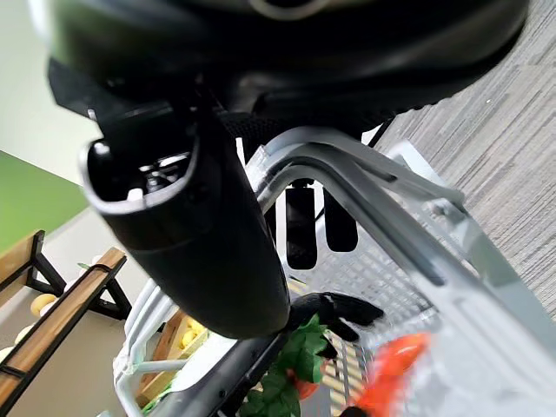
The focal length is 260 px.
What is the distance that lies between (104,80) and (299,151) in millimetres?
52

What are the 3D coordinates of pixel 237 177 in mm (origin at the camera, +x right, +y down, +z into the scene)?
(-9, -9, 61)

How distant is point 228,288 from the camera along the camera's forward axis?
0.071 meters

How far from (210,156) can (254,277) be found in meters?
0.035

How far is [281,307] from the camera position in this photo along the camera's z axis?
9.0cm

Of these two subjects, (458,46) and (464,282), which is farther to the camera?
(464,282)

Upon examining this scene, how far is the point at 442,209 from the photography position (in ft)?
0.491

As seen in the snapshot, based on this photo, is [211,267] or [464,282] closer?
[211,267]

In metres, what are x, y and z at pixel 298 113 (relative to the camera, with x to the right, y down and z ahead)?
(0.005, -0.024, 0.060)

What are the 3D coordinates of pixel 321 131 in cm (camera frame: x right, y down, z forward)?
(1.3, -2.6, 8.0)

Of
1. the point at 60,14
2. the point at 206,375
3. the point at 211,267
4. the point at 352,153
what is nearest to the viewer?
the point at 60,14

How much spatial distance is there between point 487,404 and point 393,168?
23.7 centimetres

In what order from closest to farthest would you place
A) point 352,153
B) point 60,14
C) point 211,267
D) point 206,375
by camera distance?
point 60,14 < point 211,267 < point 352,153 < point 206,375

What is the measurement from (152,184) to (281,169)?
43 mm

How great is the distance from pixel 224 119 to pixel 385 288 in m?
0.326

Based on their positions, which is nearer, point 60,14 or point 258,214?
point 60,14

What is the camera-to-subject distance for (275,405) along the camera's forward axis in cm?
19.9

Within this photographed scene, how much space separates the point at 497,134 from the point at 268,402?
1.168 meters

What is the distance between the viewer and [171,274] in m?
0.063

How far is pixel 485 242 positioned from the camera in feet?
0.501

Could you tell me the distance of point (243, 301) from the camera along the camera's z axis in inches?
3.03

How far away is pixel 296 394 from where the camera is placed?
0.686 feet

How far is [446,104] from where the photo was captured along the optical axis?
1.297m
